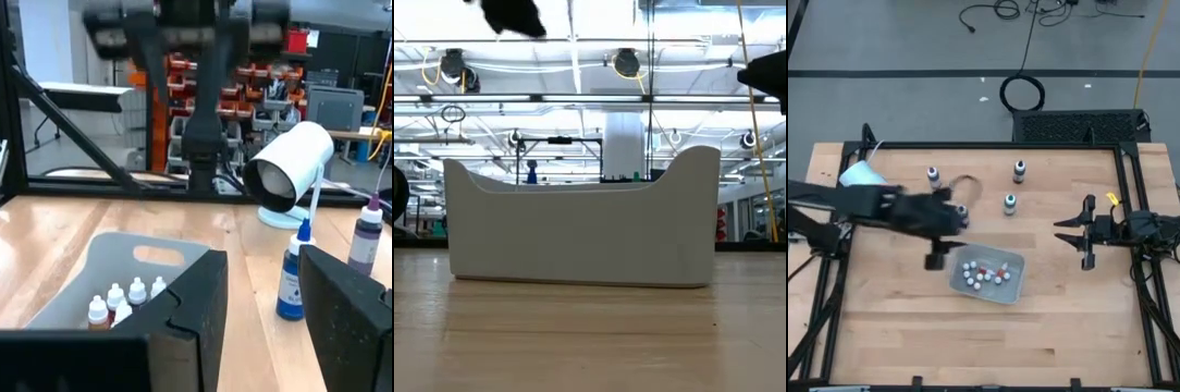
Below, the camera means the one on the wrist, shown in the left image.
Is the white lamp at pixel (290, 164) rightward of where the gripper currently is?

yes

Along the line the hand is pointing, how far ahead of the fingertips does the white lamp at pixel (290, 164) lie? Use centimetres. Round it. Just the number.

42

